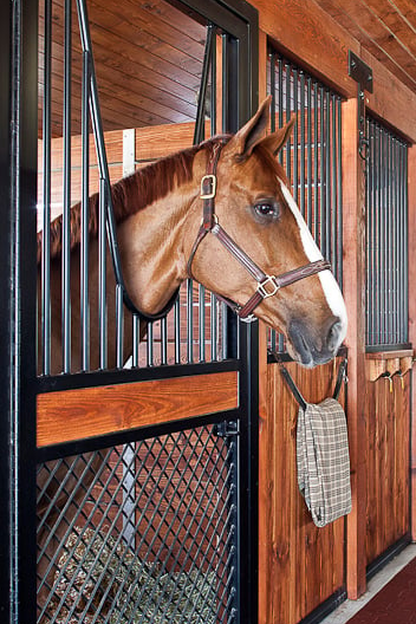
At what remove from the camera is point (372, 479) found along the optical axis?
137 inches

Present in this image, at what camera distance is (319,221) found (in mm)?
2949

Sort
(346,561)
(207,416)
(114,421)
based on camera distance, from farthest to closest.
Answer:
(346,561), (207,416), (114,421)

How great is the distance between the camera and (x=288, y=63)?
273 cm

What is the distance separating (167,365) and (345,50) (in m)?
1.80

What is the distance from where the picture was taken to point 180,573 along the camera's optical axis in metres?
2.18

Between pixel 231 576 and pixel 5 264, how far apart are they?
1.33 metres

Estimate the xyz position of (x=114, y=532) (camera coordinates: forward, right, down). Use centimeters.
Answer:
(211, -26, 62)

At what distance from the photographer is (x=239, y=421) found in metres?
2.27

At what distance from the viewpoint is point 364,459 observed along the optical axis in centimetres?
328

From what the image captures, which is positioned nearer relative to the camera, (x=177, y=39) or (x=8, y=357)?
(x=8, y=357)

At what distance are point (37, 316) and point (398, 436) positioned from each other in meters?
2.79

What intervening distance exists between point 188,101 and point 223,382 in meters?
2.62

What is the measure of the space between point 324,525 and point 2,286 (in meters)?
1.69

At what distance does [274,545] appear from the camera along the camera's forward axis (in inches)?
100

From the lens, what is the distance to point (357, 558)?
3.16 metres

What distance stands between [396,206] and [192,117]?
1685 millimetres

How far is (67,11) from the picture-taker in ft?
4.83

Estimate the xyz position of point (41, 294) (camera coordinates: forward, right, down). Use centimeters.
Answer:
(174, -38, -4)

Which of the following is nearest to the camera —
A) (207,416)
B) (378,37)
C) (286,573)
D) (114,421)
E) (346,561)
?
(114,421)

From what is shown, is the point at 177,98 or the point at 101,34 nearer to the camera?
the point at 101,34

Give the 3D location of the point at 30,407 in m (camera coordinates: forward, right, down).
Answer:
(1.48, -0.35, 0.19)

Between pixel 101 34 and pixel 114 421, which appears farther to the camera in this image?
pixel 101 34
